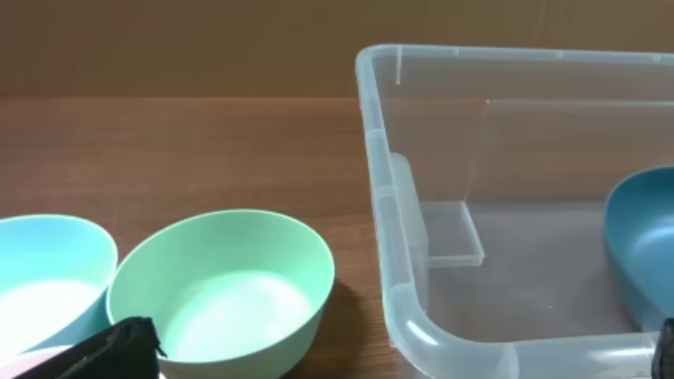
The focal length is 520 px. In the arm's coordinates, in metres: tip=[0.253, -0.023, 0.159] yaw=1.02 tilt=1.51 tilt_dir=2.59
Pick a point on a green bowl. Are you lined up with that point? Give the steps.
Green bowl: pixel (225, 277)
Where the gripper would land if it went straight down: below the image
Error right in the image ≈ -0.110 m
Error up in the image ≈ 0.191 m
Image right, in the arm's axes = (cos(yaw), sin(yaw)) = (cos(1.02), sin(1.02)) = (0.523, 0.852)
Image up, in the arm's axes = (-sin(yaw), cos(yaw)) = (-0.852, 0.523)
Move = error right * image right + error up * image up = -0.110 * (0.523, 0.852) + 0.191 * (-0.852, 0.523) = (-0.220, 0.006) m
Goal = tip + move = (0.253, -0.023) + (-0.220, 0.006) = (0.033, -0.017) m
Distance to move = sqrt((-0.220)^2 + 0.006^2) = 0.220 m
Lined up (within 0.02 m)? 0.220 >= 0.02, so no
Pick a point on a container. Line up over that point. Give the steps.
Container: pixel (512, 129)
Where the gripper would land if it went straight down: below the image
Error right in the image ≈ 0.085 m
Error up in the image ≈ 0.295 m
Image right, in the arm's axes = (cos(yaw), sin(yaw)) = (cos(1.02), sin(1.02)) = (0.523, 0.852)
Image up, in the arm's axes = (-sin(yaw), cos(yaw)) = (-0.852, 0.523)
Move = error right * image right + error up * image up = 0.085 * (0.523, 0.852) + 0.295 * (-0.852, 0.523) = (-0.207, 0.227) m
Goal = tip + move = (0.253, -0.023) + (-0.207, 0.227) = (0.046, 0.204) m
Distance to move = sqrt((-0.207)^2 + 0.227^2) = 0.307 m
Lined up to begin with (within 0.02 m)? 0.307 >= 0.02, so no
